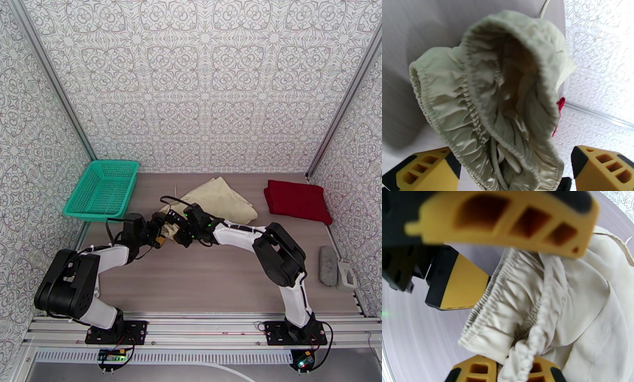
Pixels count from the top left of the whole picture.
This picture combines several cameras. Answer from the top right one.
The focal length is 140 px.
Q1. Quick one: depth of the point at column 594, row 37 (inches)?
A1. Depth: 13.8 inches.

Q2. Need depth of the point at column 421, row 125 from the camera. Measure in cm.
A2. Approximately 9.1 centimetres.

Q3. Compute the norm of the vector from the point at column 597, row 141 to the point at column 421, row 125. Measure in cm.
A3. I'd say 94.6 centimetres.

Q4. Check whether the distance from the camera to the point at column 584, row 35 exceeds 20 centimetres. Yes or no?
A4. yes

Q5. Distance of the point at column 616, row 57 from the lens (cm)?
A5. Depth: 35.0 centimetres.

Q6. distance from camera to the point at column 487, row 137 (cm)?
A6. Maybe 8.1 centimetres.

